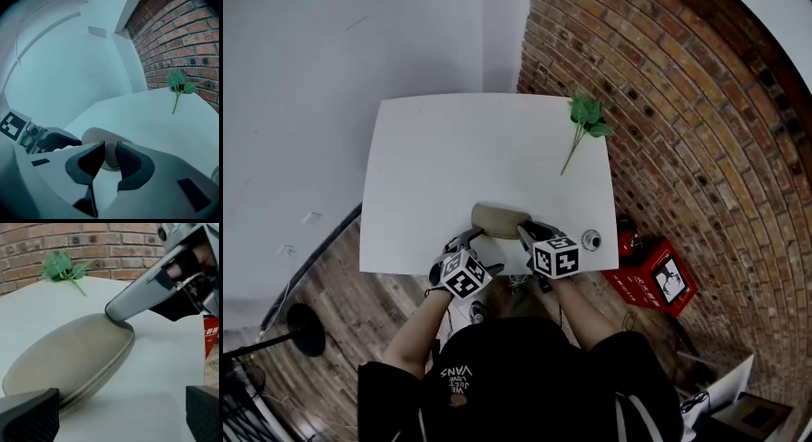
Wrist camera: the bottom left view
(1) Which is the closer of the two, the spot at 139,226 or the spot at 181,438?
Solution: The spot at 181,438 sits closer.
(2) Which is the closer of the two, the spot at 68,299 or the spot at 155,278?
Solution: The spot at 155,278 sits closer.
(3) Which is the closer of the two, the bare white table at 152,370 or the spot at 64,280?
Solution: The bare white table at 152,370 sits closer.
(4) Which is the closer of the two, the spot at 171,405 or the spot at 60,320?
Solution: The spot at 171,405 sits closer.
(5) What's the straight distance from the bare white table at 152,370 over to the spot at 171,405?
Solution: It comes to 4.9 cm.
